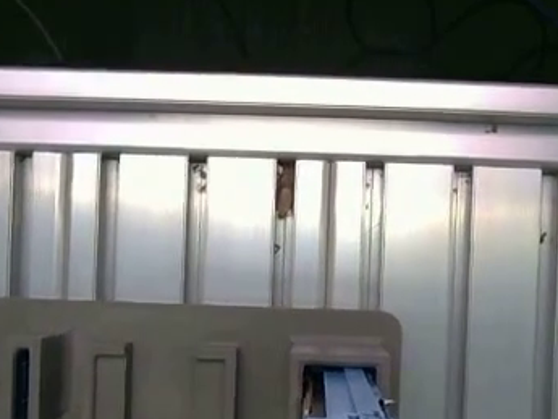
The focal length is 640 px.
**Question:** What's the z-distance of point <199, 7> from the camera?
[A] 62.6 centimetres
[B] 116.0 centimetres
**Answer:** B

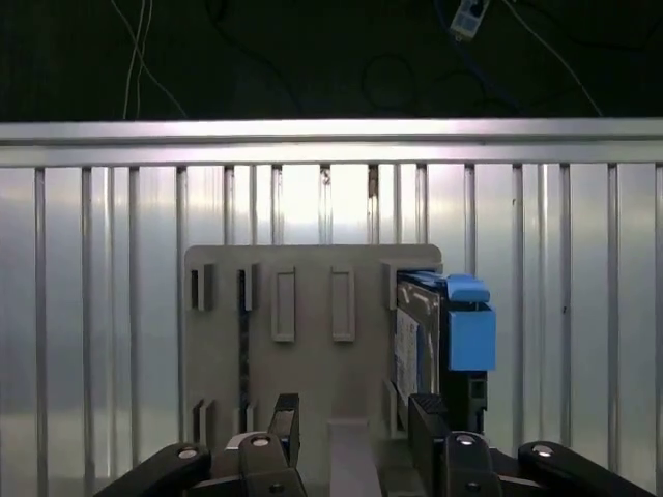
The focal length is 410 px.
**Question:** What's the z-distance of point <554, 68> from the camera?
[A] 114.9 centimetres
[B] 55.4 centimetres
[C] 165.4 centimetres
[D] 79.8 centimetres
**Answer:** A

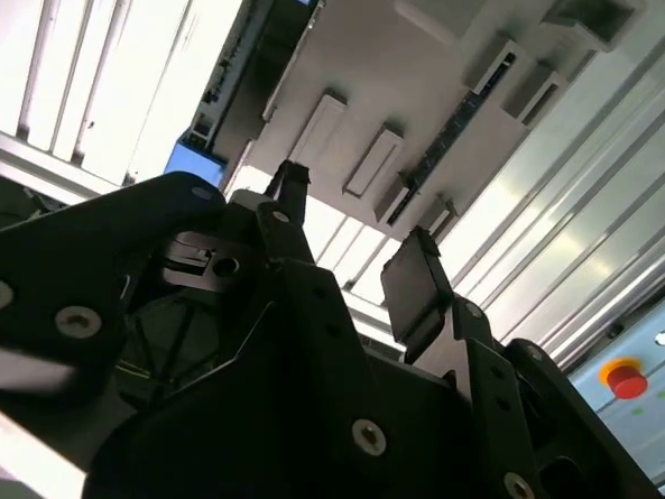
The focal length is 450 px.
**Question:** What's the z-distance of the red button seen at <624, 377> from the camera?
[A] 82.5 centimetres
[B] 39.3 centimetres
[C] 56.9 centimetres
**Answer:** B

